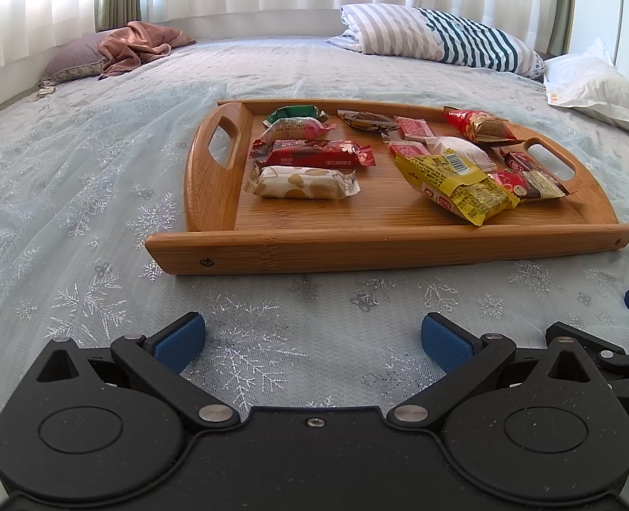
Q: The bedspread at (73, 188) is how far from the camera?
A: I'd estimate 22.7cm.
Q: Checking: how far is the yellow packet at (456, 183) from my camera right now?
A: Approximately 19.1cm.
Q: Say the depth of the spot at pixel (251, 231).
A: Roughly 16.2cm from the viewpoint.
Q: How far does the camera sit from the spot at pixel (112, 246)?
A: The camera is 18.2cm from the spot at pixel (112, 246).
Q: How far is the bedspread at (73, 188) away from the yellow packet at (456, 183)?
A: ~29.8cm
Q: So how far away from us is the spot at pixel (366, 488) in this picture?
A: Roughly 4.3cm from the viewpoint.
